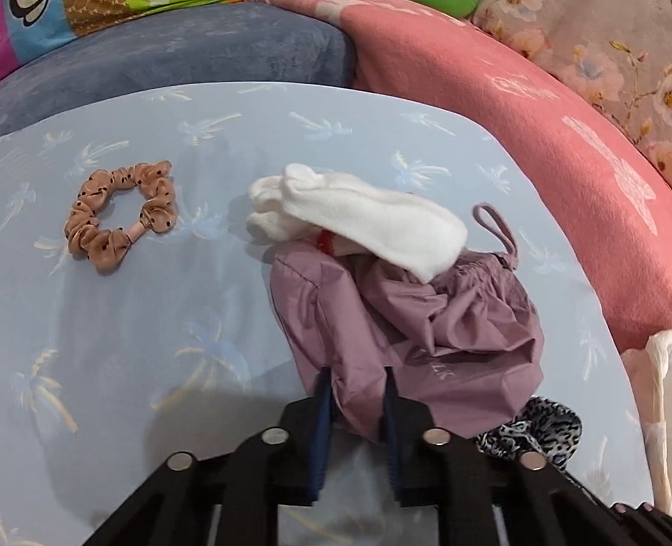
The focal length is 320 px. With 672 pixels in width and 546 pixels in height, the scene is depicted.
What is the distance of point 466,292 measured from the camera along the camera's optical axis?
132 millimetres

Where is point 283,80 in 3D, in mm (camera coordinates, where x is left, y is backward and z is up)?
(97, -476, 338)

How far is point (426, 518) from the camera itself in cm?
10.2

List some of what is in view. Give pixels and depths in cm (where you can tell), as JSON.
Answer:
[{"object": "tan dotted scrunchie", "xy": [119, 218], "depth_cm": 15.0}, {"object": "white sock", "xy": [373, 223], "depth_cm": 12.1}, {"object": "light blue palm-print sheet", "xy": [147, 320], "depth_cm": 12.6}, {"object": "blue-grey cushion", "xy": [173, 48]}, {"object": "mauve drawstring pouch", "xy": [419, 330], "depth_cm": 12.0}]

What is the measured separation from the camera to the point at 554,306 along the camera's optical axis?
18.5 centimetres

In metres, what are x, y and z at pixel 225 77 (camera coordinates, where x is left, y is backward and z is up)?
(0.174, -0.399, 0.304)

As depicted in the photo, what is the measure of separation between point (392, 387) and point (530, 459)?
0.172 feet

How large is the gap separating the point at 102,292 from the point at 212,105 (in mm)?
181

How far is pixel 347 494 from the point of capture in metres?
0.104

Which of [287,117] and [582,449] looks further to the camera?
[287,117]

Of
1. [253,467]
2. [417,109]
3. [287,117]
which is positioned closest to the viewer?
[253,467]

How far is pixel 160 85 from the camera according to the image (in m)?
0.332

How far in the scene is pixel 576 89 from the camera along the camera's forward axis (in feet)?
2.088

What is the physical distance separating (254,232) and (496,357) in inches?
5.22

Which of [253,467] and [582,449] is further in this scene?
[582,449]

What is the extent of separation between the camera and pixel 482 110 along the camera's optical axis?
13.95 inches

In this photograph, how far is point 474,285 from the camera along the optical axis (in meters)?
0.137

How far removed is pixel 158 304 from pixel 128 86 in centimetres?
37.3
